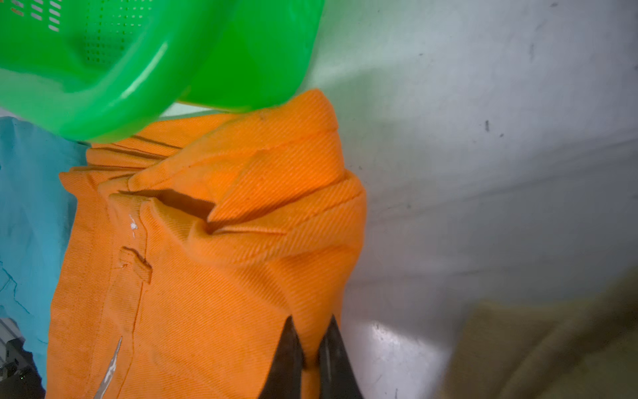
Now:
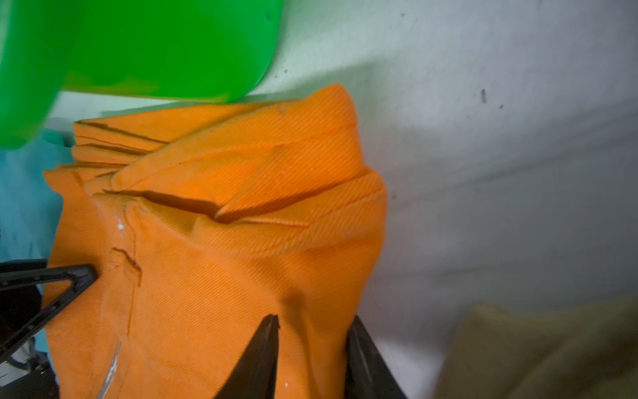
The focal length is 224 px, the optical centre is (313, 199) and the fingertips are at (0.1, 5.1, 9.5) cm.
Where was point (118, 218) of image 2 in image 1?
[132, 218]
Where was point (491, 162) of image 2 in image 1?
[492, 180]
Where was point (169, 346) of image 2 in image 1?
[175, 343]
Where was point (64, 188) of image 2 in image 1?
[78, 189]
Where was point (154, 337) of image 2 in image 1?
[161, 333]
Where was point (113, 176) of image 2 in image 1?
[130, 178]
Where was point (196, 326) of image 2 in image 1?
[200, 323]
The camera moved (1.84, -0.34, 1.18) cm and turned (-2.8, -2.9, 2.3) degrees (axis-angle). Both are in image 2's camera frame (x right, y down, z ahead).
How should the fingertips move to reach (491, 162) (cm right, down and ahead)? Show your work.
Match in image 1: (492, 180)
Lens distortion: small
Without the rotation = (492, 180) rotated by (2.8, 2.9, -2.3) degrees = (511, 160)
Disparity in x = 511 - 491 = 20 px
Pixels from centre = 511 - 313 = 198 px
Depth = (focal length * move right - pixels from centre * move ahead) / disparity = (224 * 1.84 - 198 * 1.18) / 20 = (412.16 - 233.64) / 20 = 178.52 / 20 = 8.9 cm
Right of the camera = (x - centre x) * depth / focal length = (491 - 313) * 8.9 / 224 = 7.1 cm
Down from the camera = (y - centre y) * depth / focal length = (162 - 199) * 8.9 / 224 = -1.5 cm
Offset = (right, down, depth) - fingertips = (7.1, -1.5, 8.9) - (0.1, 5.1, 9.5) = (7.0, -6.6, -0.6) cm
Between the fingers? no
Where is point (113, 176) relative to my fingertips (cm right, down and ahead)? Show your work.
Match in image 1: (130, 178)
Lens distortion: small
Without the rotation = (130, 178) rotated by (2.8, 2.9, -2.3) degrees = (146, 175)
Disparity in x = 146 - 113 = 33 px
Pixels from centre = 146 - 313 = -167 px
Depth = (focal length * move right - pixels from centre * move ahead) / disparity = (224 * 1.84 - (-167) * 1.18) / 33 = (412.16 - (-197.06)) / 33 = 609.22 / 33 = 18.5 cm
Right of the camera: about -16.6 cm
Down from the camera: about -1.7 cm
Offset = (right, down, depth) - fingertips = (-16.6, -1.7, 18.5) - (0.1, 5.1, 9.5) = (-16.7, -6.8, 9.0) cm
Between the fingers? no
